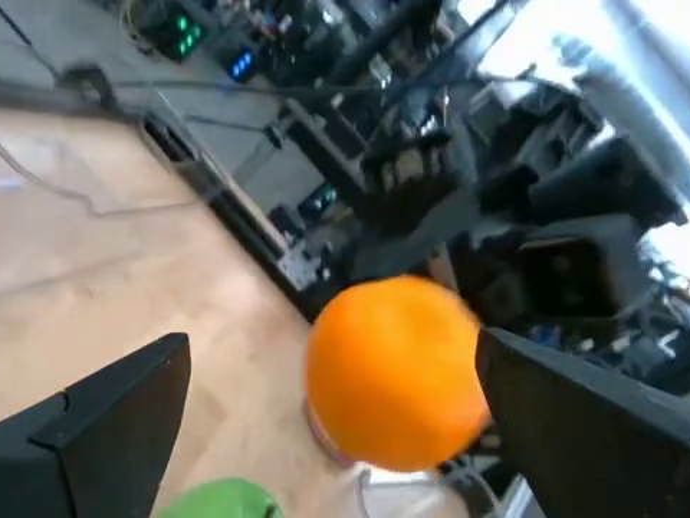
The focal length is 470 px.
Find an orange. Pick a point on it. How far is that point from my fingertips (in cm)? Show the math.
Where the fingertips would meet: pixel (331, 345), depth: about 11.0 cm
Orange: pixel (394, 393), depth: about 16.1 cm
Forward = object depth - fingertip depth = 16.1 - 11.0 = 5.1 cm
Right of the fingertips: about 2.7 cm
Down from the fingertips: about 2.6 cm
Straight-line distance = sqrt(forward^2 + right^2 + down^2) = sqrt(5.1^2 + 2.7^2 + 2.6^2) = 6.3 cm
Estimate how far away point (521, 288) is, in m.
0.24
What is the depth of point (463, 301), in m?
0.25
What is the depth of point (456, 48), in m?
1.03
